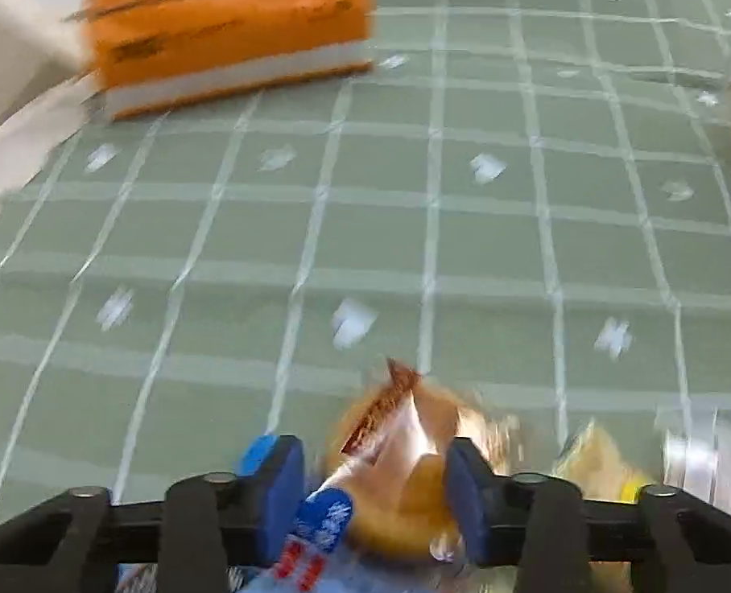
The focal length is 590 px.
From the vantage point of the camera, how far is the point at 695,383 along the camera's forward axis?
0.659ft

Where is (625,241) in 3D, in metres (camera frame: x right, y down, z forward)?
(0.113, -0.024, 0.245)

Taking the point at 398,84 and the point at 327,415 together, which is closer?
the point at 327,415

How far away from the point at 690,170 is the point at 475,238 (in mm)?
130

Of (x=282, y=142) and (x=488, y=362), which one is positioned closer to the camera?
(x=488, y=362)

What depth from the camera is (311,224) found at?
0.839ft

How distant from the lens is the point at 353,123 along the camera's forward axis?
29.8 centimetres

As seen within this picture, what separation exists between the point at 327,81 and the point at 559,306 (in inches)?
7.28

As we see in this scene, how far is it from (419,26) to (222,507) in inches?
13.57

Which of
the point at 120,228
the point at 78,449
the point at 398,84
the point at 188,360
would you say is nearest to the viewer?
the point at 78,449

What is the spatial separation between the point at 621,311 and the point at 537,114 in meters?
0.129

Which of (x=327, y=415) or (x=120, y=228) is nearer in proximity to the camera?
(x=327, y=415)

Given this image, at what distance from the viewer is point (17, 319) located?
0.230m

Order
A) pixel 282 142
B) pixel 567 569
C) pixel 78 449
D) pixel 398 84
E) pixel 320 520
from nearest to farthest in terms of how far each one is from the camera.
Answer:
pixel 567 569 < pixel 320 520 < pixel 78 449 < pixel 282 142 < pixel 398 84

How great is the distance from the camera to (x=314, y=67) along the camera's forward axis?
1.034 ft

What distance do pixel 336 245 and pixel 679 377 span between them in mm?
147

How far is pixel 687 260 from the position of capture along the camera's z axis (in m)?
0.237

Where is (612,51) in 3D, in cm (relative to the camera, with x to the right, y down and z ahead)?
(15.8, -15.9, 34.1)

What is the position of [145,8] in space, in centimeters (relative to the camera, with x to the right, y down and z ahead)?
(-11.5, -15.1, 27.3)

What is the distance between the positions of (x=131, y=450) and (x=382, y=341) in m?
0.099

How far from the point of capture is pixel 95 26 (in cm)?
26.8

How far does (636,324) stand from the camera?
0.218m

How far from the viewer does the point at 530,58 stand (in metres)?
0.335
